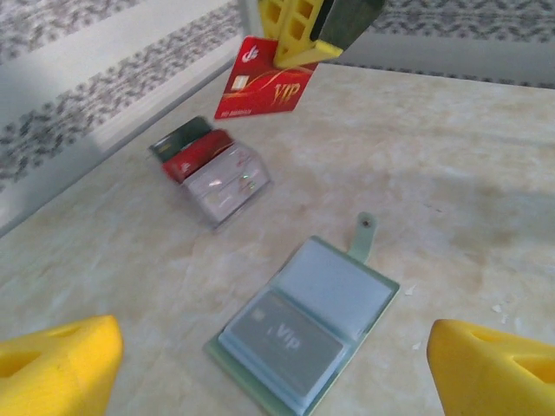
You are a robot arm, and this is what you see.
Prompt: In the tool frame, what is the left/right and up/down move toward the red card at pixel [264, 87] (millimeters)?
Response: left: 7mm, up: 47mm

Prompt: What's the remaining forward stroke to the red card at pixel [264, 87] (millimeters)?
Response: around 165mm

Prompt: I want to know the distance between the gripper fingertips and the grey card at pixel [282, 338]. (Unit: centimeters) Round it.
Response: around 21cm

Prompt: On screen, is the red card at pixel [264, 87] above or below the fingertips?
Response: above

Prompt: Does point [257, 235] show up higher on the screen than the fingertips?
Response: yes

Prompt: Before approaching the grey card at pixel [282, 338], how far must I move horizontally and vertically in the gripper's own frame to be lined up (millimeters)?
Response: right: 7mm, down: 153mm

